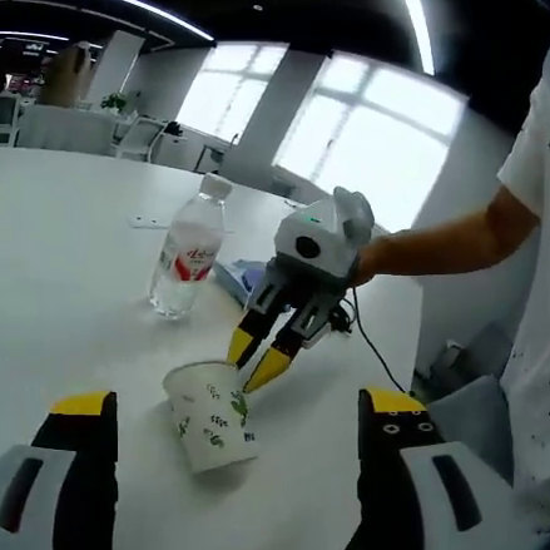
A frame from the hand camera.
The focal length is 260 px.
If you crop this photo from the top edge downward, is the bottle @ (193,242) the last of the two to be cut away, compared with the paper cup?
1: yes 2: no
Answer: 2
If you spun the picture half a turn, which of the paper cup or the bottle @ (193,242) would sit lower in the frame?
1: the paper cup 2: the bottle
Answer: 2
